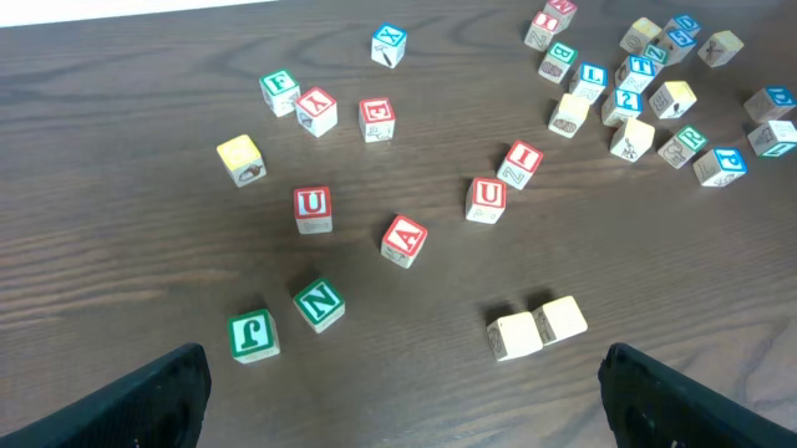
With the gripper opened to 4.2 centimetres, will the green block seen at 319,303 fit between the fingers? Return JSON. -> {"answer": true}
